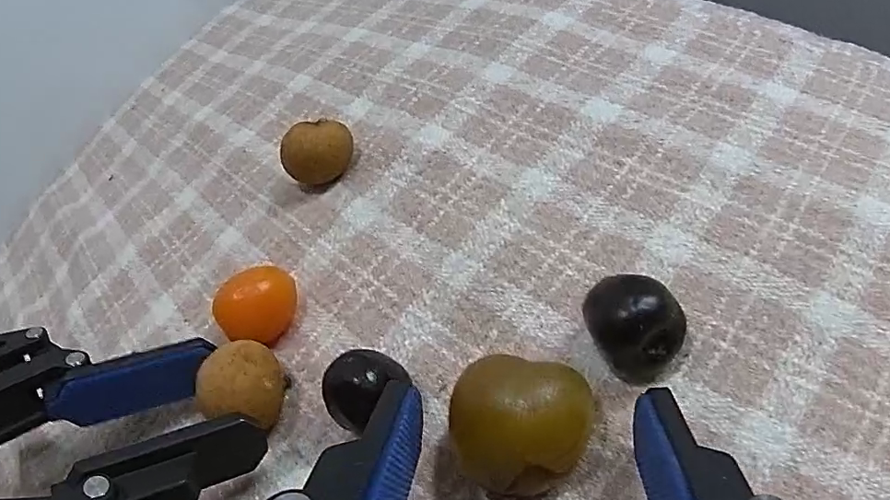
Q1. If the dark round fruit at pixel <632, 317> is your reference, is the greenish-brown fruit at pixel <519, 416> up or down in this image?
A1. down

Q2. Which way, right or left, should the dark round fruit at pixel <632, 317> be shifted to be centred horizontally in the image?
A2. left

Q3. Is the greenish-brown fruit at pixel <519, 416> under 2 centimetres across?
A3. nope

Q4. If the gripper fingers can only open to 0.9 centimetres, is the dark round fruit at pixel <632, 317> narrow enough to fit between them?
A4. nope

